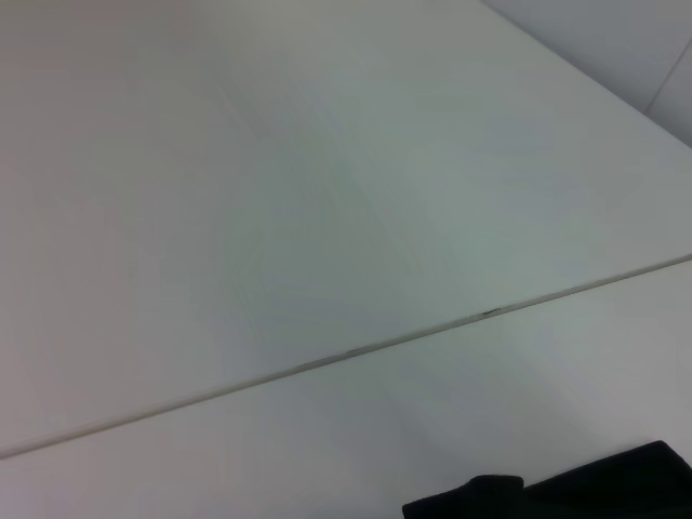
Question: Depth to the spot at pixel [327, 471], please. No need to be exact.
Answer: Approximately 12 in.

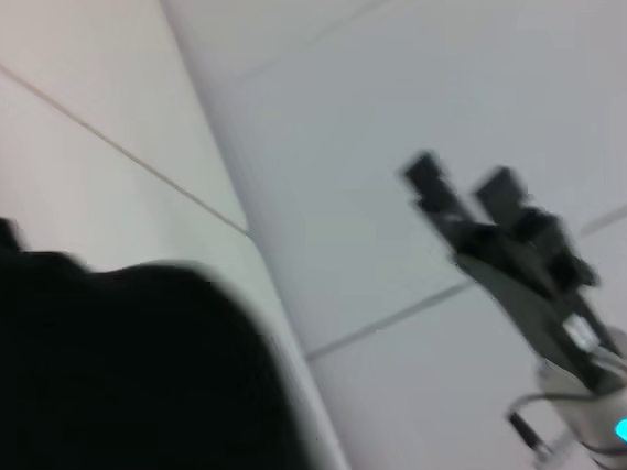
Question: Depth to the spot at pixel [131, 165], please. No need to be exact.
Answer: Approximately 22 in.

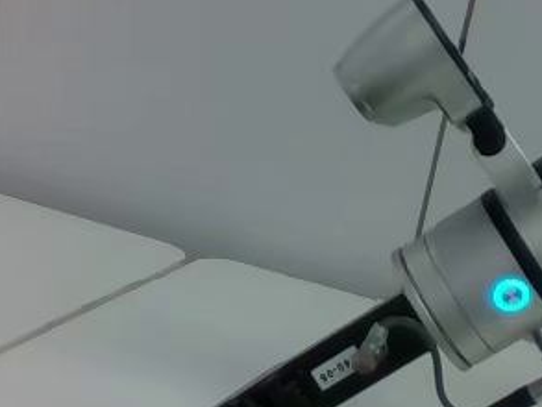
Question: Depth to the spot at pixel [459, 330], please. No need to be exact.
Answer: Approximately 18 in.

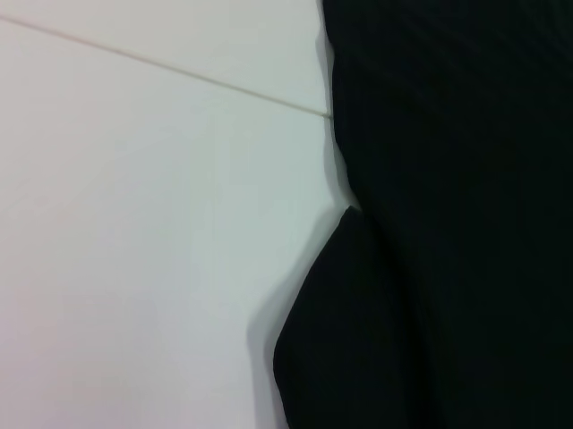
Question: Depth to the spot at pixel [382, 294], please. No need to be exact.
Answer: Approximately 11 in.

